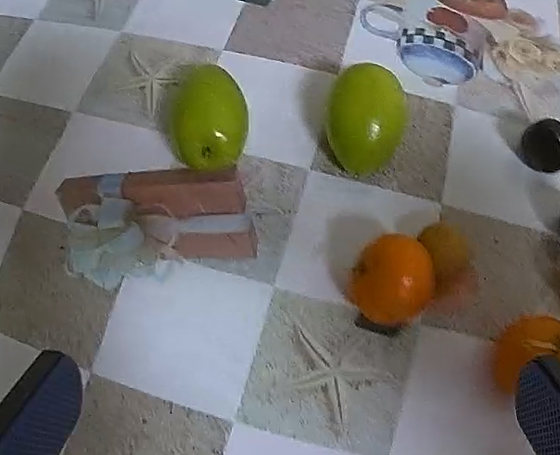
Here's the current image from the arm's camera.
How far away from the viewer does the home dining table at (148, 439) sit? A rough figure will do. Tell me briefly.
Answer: 208 mm.
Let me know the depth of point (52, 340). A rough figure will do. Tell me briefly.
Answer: Maybe 224 mm.
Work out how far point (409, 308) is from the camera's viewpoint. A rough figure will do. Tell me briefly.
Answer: About 207 mm.
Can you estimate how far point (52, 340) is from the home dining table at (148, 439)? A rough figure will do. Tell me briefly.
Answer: It's about 64 mm.
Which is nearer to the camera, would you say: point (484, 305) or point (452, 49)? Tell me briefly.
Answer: That would be point (484, 305).
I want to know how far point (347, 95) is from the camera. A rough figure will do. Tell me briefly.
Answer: Around 237 mm.
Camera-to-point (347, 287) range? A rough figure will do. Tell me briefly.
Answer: About 234 mm from the camera.
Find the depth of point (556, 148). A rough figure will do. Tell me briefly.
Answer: Roughly 240 mm from the viewpoint.
